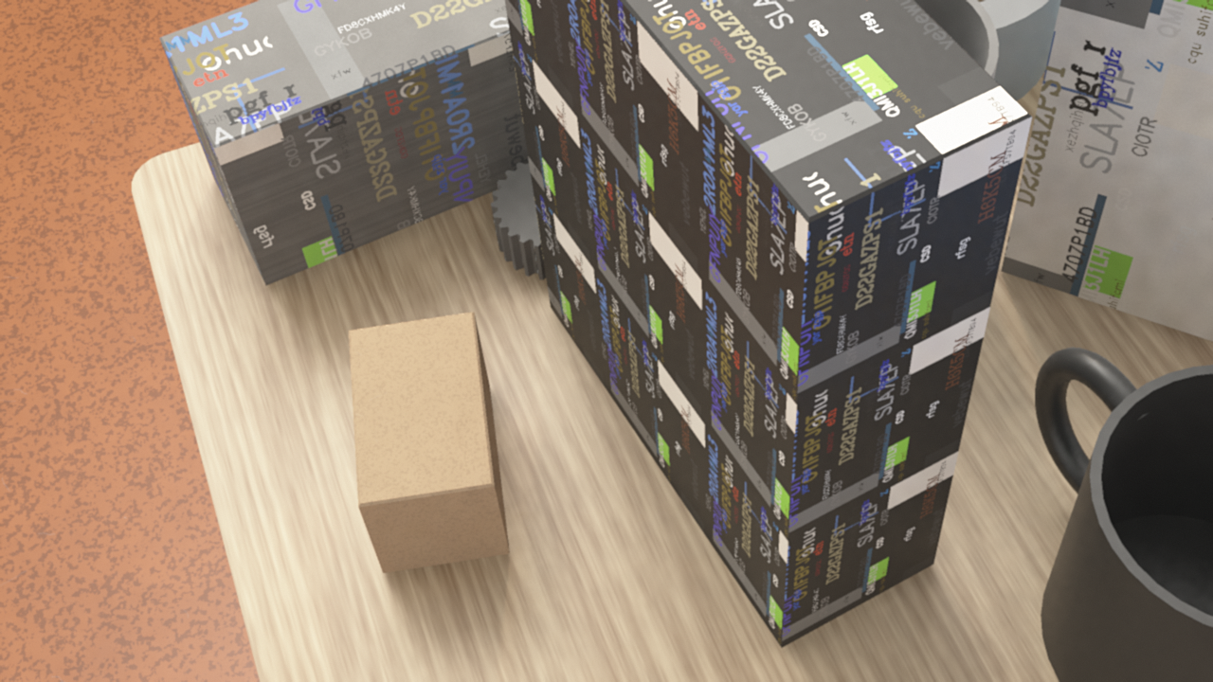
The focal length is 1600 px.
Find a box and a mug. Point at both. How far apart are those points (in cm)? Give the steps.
Box: pixel (425, 443), depth ≈ 50.7 cm
Mug: pixel (1149, 517), depth ≈ 52.2 cm
Difference in the image plane ≈ 23.6 cm
Depth difference = 52.2 - 50.7 = 1.5 cm
Distance = sqrt(difference in the image plane^2 + depth difference^2) = sqrt(23.6^2 + 1.5^2) = 23.6 cm
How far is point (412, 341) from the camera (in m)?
0.53
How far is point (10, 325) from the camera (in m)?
1.50
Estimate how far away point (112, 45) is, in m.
1.72
